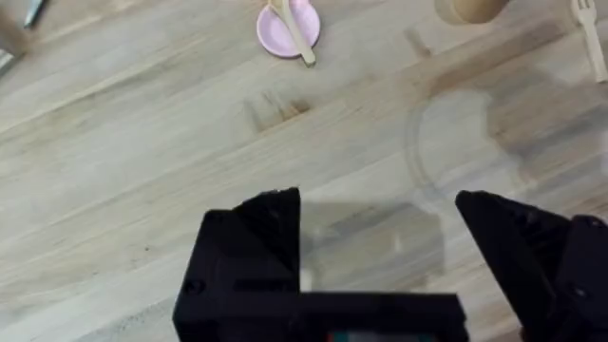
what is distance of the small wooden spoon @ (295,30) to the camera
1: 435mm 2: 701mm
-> 1
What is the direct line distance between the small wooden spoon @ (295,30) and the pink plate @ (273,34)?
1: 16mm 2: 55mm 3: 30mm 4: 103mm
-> 3
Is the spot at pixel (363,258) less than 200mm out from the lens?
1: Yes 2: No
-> 2
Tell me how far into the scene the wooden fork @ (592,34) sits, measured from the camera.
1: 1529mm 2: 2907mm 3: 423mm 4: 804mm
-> 3
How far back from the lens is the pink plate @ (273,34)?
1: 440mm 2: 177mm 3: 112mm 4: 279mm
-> 1
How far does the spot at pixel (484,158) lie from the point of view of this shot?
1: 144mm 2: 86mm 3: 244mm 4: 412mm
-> 4
